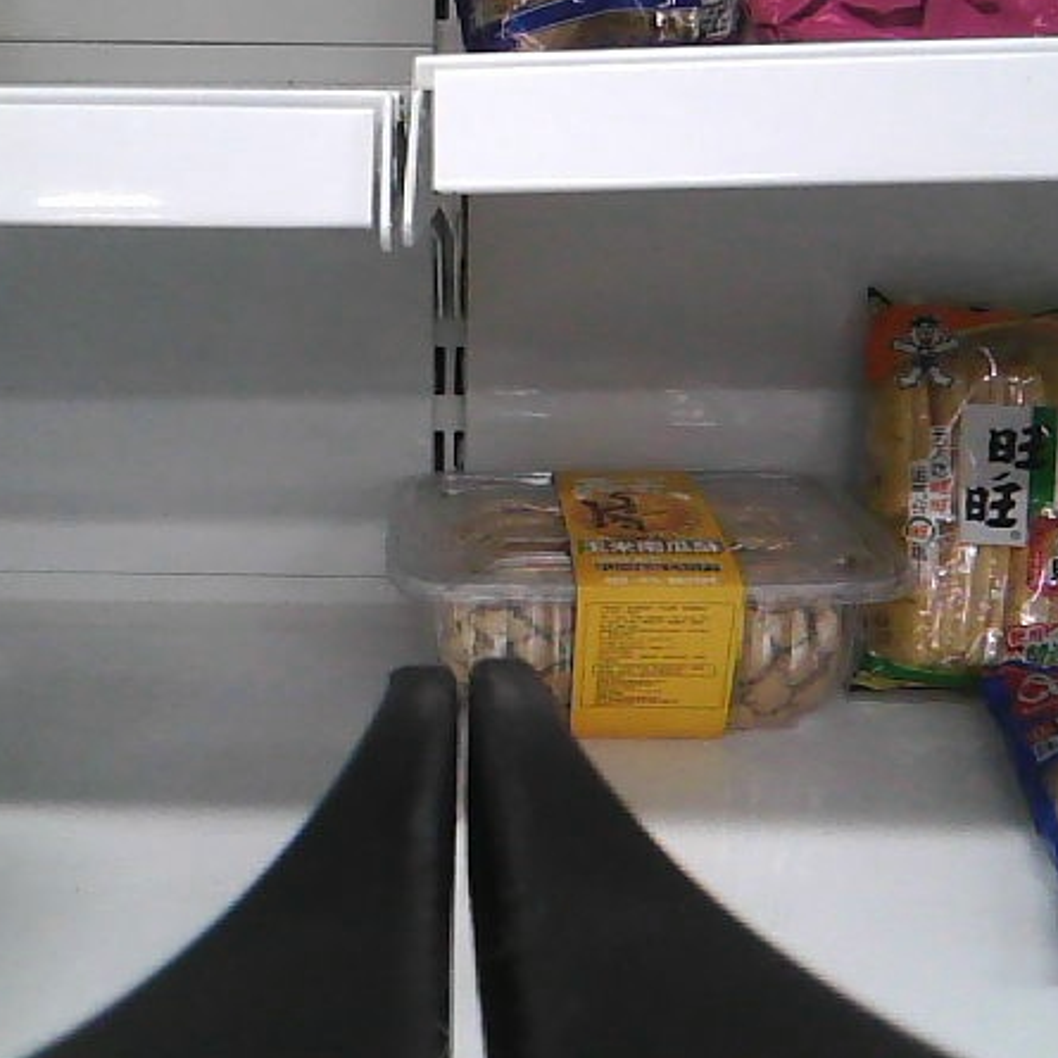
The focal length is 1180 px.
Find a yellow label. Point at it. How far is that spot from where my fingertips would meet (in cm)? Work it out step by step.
Where the fingertips would meet: at (459, 747), depth ≈ 12.0 cm
Yellow label: at (655, 564), depth ≈ 52.5 cm
Ahead = object depth − fingertip depth = 52.5 − 12.0 = 40.5 cm
Right of the fingertips ≈ 8.7 cm
Down from the fingertips ≈ 2.0 cm
Total distance = √(ahead² + right² + down²) = √(40.5² + 8.7² + 2.0²) = 41.5 cm
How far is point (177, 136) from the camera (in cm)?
28.0
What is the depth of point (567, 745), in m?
0.097
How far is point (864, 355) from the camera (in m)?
0.645
